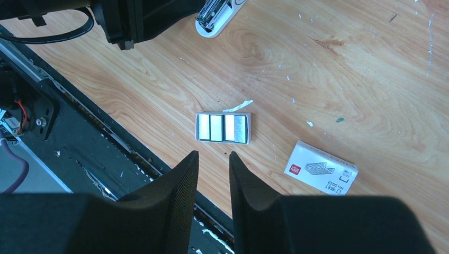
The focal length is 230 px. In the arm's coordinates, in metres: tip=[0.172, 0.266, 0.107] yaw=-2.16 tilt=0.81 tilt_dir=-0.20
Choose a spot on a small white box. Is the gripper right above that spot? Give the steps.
Small white box: at (320, 169)
Where the gripper would land: (246, 135)
Gap right in the image ≈ 0.068 m
Gap up in the image ≈ -0.024 m
Image right, in the arm's axes = (cos(yaw), sin(yaw)) = (cos(-2.16), sin(-2.16)) = (-0.556, -0.831)
Image up, in the arm's axes = (-sin(yaw), cos(yaw)) = (0.831, -0.556)
Move = gap right · image right + gap up · image up = 0.068 · (-0.556, -0.831) + (-0.024) · (0.831, -0.556) = (-0.058, -0.043) m
Goal = tip + move = (0.172, 0.266) + (-0.058, -0.043) = (0.114, 0.223) m
Distance to move = √((-0.058)² + (-0.043)²) = 0.072 m
Lined up (within 0.02 m)? 0.072 ≥ 0.02, so no
